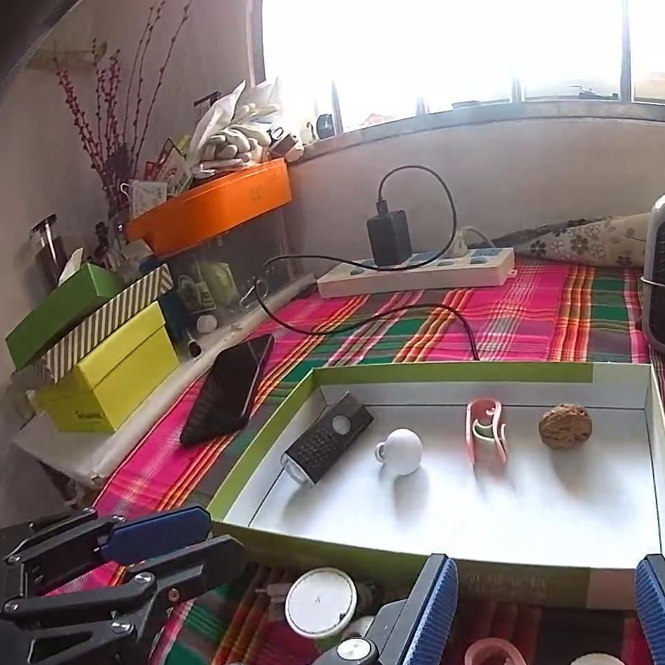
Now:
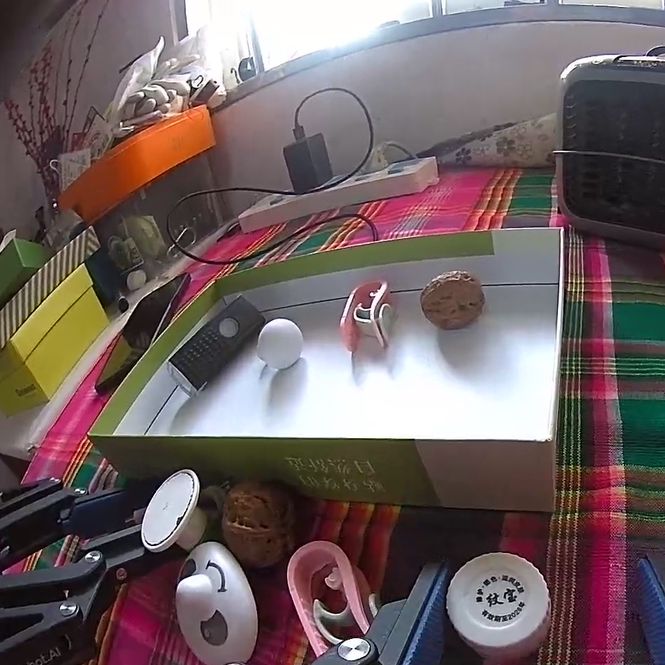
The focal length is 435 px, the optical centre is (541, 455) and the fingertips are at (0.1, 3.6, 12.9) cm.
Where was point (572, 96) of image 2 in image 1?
[663, 232]
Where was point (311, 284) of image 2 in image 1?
[421, 389]
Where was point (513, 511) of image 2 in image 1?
[630, 617]
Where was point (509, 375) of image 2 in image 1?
[619, 504]
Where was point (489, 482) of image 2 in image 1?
[623, 601]
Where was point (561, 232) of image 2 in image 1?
[651, 367]
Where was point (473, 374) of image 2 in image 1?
[588, 500]
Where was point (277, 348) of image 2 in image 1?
[402, 458]
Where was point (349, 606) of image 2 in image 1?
out of view
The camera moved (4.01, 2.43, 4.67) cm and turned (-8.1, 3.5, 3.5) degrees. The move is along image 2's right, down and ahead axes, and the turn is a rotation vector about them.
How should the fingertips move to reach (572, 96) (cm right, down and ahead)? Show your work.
Same point in image 1: (663, 232)
Lens distortion: too large to triangulate
Estimated depth: about 19.9 cm
Right of the camera: about 1.9 cm
Down from the camera: about -22.2 cm
Offset = (right, down, depth) - fingertips = (1.9, -22.2, 19.9) - (0.1, 3.6, 12.9) = (1.8, -25.8, 7.0) cm
Between the fingers? no
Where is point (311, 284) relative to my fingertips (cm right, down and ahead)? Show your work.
Same point in image 1: (421, 389)
Lens distortion: too large to triangulate
Estimated depth: about 22.6 cm
Right of the camera: about -14.2 cm
Down from the camera: about -10.5 cm
Offset = (right, down, depth) - fingertips = (-14.2, -10.5, 22.6) - (0.1, 3.6, 12.9) = (-14.3, -14.1, 9.7) cm
Between the fingers? no
